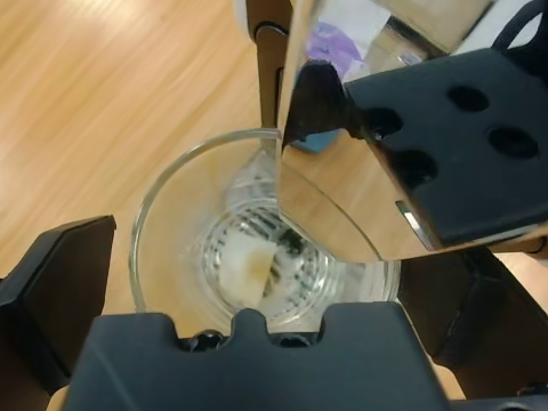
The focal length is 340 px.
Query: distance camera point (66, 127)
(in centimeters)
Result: Around 20.6 centimeters.
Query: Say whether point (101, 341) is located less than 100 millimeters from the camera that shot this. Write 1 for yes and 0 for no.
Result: 1
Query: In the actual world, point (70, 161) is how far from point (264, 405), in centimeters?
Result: Around 20.8 centimeters.
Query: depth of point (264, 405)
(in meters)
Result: Around 0.043 meters.
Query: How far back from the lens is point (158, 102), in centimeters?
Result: Around 20.9 centimeters.
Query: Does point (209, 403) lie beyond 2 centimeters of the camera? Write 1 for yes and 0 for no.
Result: 1
